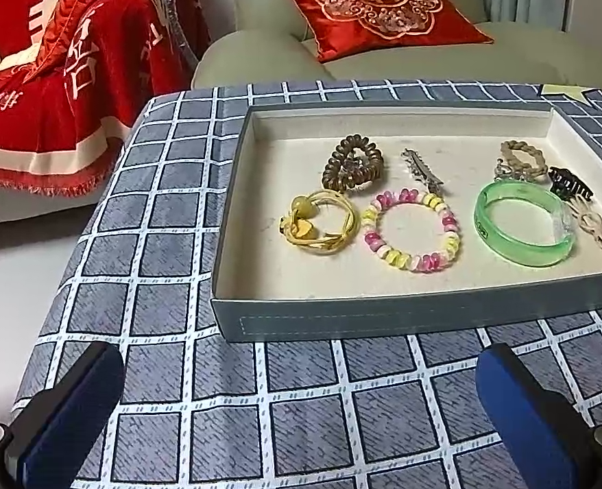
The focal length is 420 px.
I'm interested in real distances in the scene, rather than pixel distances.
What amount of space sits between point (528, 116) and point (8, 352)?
44.73 inches

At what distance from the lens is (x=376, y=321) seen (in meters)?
0.203

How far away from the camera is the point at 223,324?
0.204m

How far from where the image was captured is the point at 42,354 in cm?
20.6

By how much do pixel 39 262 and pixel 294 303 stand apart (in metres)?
1.144

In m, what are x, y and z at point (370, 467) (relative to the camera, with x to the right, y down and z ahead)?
(0.030, 0.097, 0.164)

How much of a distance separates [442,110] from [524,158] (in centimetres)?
8.5

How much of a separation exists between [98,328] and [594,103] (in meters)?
0.583

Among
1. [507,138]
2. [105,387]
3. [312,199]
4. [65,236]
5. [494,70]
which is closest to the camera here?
[105,387]

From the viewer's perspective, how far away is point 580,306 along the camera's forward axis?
20.6 centimetres

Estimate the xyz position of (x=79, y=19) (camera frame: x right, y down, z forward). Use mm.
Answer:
(-509, -509, 774)

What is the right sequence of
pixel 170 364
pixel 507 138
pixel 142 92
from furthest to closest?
pixel 142 92, pixel 507 138, pixel 170 364

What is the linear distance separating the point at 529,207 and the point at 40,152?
3.094 ft

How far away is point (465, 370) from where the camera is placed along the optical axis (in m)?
0.195

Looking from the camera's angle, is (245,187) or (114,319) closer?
(114,319)

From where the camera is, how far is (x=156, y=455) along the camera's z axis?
17.2 cm

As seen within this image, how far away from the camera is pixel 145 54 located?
75.6 cm

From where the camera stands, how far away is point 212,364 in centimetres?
20.7

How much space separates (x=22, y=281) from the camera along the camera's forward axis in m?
1.003

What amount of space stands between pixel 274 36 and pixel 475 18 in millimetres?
720

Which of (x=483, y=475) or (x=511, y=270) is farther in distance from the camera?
(x=511, y=270)

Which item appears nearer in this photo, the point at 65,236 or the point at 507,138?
the point at 507,138

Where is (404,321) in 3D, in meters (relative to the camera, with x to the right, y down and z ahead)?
(0.051, 0.039, 0.204)
